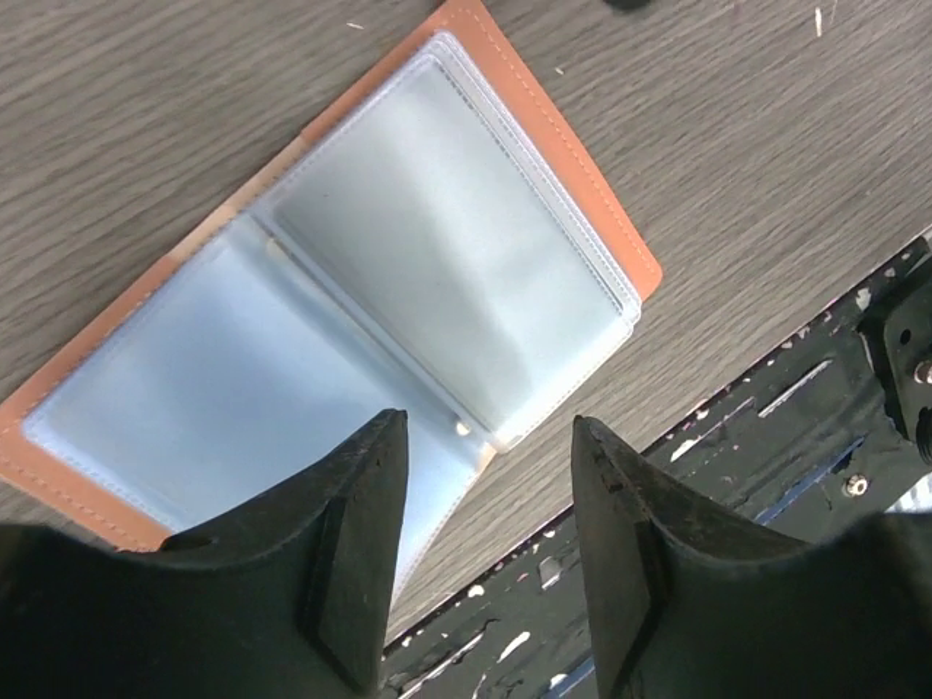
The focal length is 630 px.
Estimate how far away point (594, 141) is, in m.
0.186
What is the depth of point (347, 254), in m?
0.153
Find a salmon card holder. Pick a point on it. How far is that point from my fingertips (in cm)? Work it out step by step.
Where the fingertips would meet: pixel (487, 429), depth: about 14.9 cm
Salmon card holder: pixel (418, 275), depth: about 16.0 cm
Forward = object depth - fingertip depth = 16.0 - 14.9 = 1.1 cm
Right of the fingertips: about -1.8 cm
Down from the fingertips: about -3.7 cm
Distance = sqrt(forward^2 + right^2 + down^2) = sqrt(1.1^2 + (-1.8)^2 + (-3.7)^2) = 4.3 cm
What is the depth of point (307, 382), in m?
0.161
